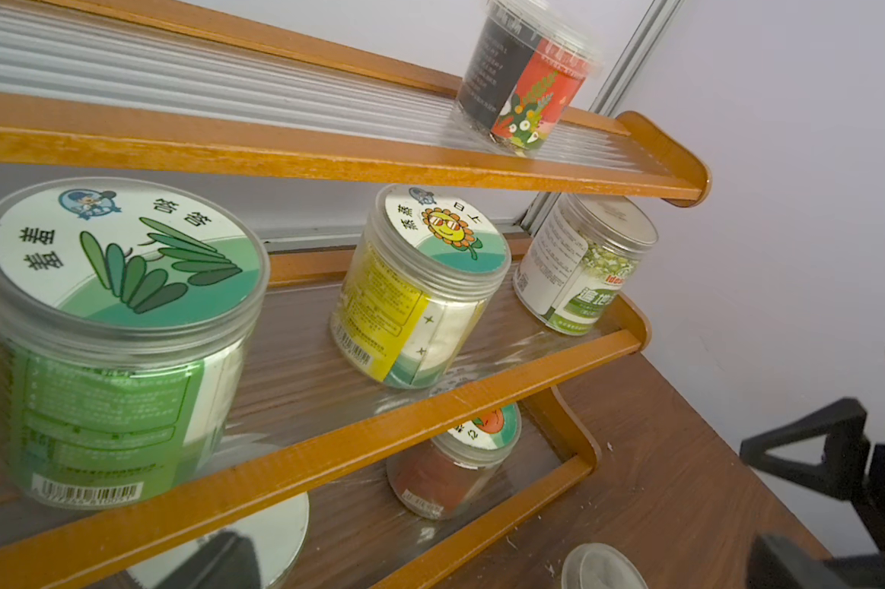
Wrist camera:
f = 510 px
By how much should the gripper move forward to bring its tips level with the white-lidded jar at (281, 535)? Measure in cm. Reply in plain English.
Along where the gripper points, the separation between its tips and the white-lidded jar at (281, 535) is 9.8 centimeters.

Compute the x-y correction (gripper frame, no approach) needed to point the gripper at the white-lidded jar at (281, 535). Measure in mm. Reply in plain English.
Aligning the claw with the white-lidded jar at (281, 535) in the gripper frame takes 102 millimeters to the left and 141 millimeters down.

